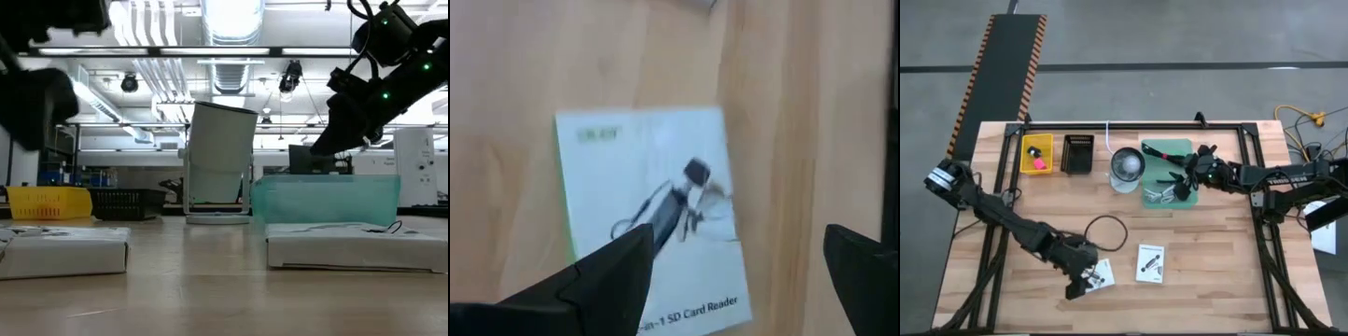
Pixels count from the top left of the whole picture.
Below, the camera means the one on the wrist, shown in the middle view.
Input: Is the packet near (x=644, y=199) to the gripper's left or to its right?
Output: left
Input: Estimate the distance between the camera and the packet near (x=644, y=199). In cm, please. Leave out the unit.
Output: 15.8
